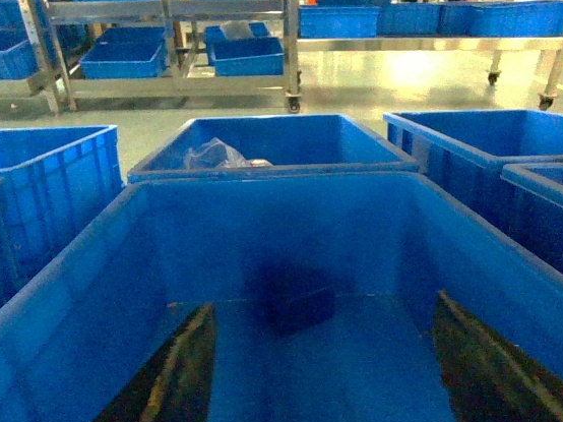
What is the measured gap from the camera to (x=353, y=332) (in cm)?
44.2

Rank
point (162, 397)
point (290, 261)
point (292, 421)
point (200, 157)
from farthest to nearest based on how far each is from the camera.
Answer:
point (200, 157) → point (290, 261) → point (292, 421) → point (162, 397)

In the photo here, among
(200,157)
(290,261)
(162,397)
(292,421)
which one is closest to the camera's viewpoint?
(162,397)

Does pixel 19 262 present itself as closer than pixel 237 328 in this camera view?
No

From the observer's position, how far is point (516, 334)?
26.2 cm

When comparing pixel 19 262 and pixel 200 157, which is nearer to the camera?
pixel 19 262

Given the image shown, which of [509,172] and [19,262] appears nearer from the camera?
[509,172]

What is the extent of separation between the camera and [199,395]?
8.5 cm

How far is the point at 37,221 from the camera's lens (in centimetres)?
57.5

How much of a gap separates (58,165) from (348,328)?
0.503 meters

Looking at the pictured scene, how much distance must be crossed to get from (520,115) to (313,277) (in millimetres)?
708

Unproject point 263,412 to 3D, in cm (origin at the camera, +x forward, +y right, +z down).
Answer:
(35.2, -1.6, 17.6)

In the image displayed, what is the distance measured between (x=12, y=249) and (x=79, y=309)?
29.5 cm

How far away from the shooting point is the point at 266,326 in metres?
0.457

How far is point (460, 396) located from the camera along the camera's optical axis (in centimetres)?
9.0

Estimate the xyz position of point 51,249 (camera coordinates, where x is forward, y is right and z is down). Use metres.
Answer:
(0.605, -0.340, 0.057)

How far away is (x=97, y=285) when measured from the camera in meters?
0.316

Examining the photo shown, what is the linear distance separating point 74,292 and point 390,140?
2.472 feet

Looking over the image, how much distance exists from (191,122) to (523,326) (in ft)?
2.445

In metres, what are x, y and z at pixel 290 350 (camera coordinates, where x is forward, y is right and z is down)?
(0.422, 0.009, 0.145)

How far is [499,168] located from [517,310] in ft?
0.882

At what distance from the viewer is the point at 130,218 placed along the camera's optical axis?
15.76 inches

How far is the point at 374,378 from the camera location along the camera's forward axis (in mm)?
380
